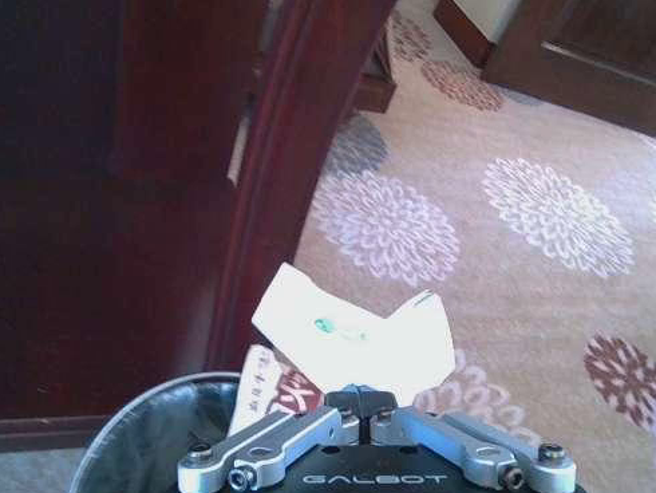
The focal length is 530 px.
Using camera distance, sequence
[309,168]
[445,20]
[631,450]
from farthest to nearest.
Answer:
1. [445,20]
2. [631,450]
3. [309,168]

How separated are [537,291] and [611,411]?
11.02 inches

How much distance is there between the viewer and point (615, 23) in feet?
5.720

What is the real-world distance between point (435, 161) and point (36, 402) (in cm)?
105.3

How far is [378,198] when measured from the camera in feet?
3.786

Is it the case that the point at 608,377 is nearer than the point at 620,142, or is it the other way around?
the point at 608,377

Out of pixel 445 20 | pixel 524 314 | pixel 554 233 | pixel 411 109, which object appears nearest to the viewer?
pixel 524 314

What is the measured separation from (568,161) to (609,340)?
73.1cm

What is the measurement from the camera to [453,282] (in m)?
1.032

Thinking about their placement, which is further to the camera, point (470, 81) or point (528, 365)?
point (470, 81)

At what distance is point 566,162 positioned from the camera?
62.99 inches

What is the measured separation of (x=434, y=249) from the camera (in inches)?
42.75

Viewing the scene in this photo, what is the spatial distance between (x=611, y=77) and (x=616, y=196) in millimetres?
559

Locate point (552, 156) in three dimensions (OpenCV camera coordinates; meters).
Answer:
(0.682, -0.274, 1.603)

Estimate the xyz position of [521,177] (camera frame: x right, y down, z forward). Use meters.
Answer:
(0.529, -0.187, 1.440)

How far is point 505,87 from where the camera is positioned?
6.137ft

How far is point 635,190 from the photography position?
1.613 m

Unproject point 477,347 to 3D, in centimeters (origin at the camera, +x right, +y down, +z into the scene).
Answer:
(26.6, 18.1, 92.3)

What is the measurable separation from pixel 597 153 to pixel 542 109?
0.252 m

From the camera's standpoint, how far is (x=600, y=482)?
2.611 feet

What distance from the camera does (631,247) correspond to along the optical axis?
1359 millimetres

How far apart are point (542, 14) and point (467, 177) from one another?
2.497ft
